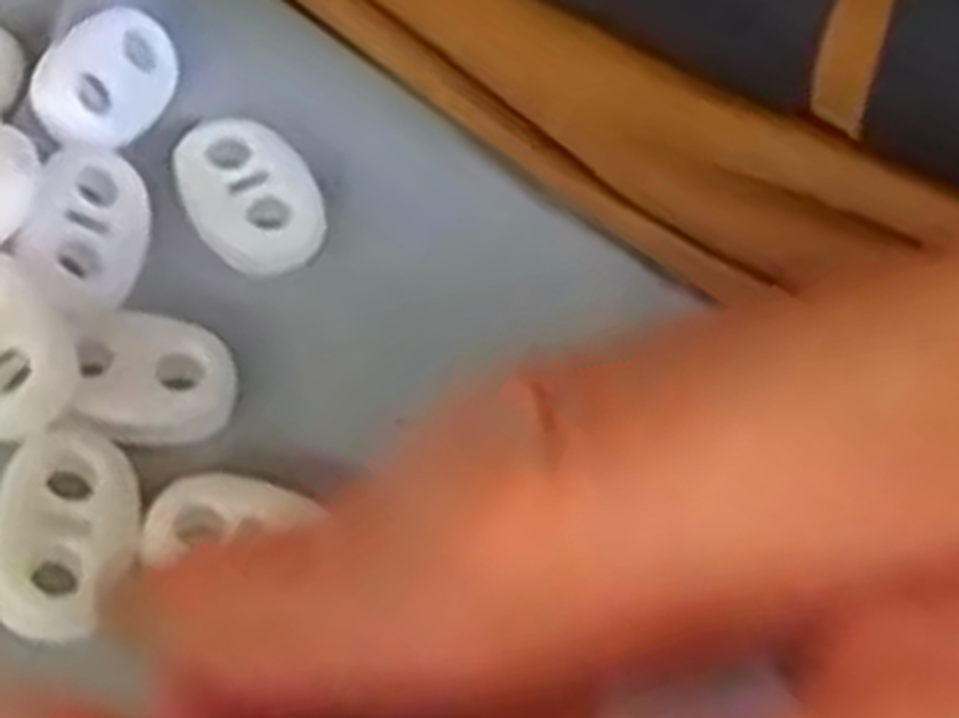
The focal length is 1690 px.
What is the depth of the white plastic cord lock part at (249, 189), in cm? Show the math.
Opposite edges: (249, 120), (249, 277)
True size ~ 1.9 cm
Size in the image = 277 - 120 = 157 px
Depth = focal length * true size / size in the image = 1690 * 1.9 / 157 = 20.5 cm
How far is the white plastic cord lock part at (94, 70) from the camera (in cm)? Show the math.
Opposite edges: (29, 78), (179, 78)
True size ~ 1.8 cm
Size in the image = 179 - 29 = 150 px
Depth = focal length * true size / size in the image = 1690 * 1.8 / 150 = 20.3 cm
